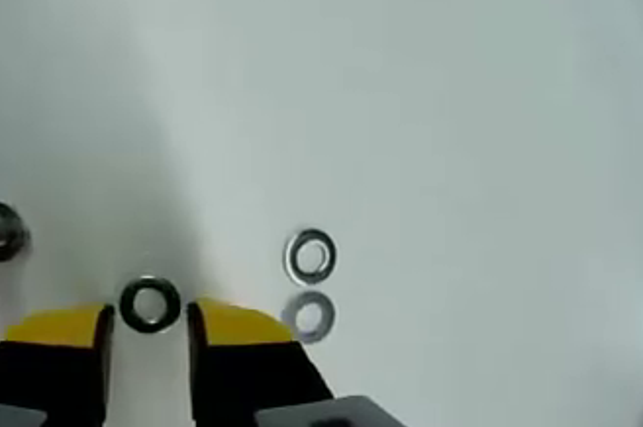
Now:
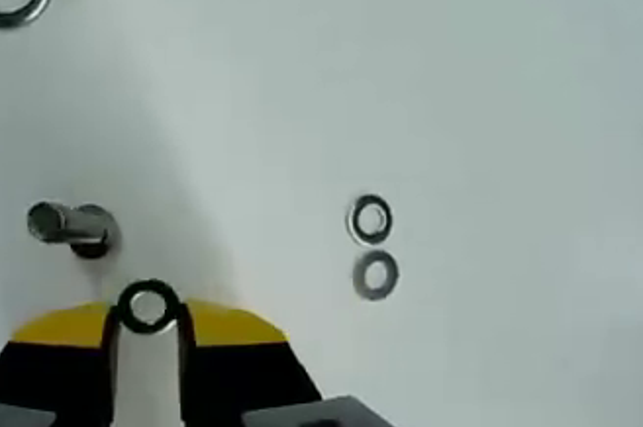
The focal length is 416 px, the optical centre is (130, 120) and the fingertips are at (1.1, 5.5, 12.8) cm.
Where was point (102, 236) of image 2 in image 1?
[8, 238]
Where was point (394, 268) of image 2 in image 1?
[330, 311]
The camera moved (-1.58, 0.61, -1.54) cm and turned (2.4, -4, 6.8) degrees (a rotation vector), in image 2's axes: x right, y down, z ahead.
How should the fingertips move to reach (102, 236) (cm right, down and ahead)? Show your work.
Same point in image 1: (8, 238)
Lens distortion: too large to triangulate
Depth by eye: about 14.1 cm
Right of the camera = (x - centre x) * depth / focal length = (102 - 130) * 14.1 / 416 = -0.9 cm
Down from the camera = (y - centre y) * depth / focal length = (236 - 120) * 14.1 / 416 = 3.9 cm
From the fingertips = (right, down, depth) - fingertips = (-0.9, 3.9, 14.1) - (1.1, 5.5, 12.8) = (-2.0, -1.6, 1.3) cm
Between the fingers? maybe
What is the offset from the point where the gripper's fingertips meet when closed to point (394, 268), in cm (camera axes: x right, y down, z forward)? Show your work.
Same point in image 1: (330, 311)
Lens distortion: noticeable, but triangulation still works here
Corrected for the turn = (330, 311) rotated by (-2.4, 4, -6.8) degrees = (395, 312)
Shift in y = 312 - 268 = 44 px
Pixels from centre = 312 - 120 = 192 px
Depth = (focal length * move down - pixels from centre * move ahead) / shift = (416 * 0.61 - 192 * (-1.54)) / 44 = (253.76 - (-295.68)) / 44 = 549.44 / 44 = 12.5 cm
Right of the camera: about 9.8 cm
Down from the camera: about 5.5 cm
From the fingertips = (right, down, depth) - fingertips = (9.8, 5.5, 12.5) - (1.1, 5.5, 12.8) = (8.7, 0.0, -0.3) cm
Between the fingers? no
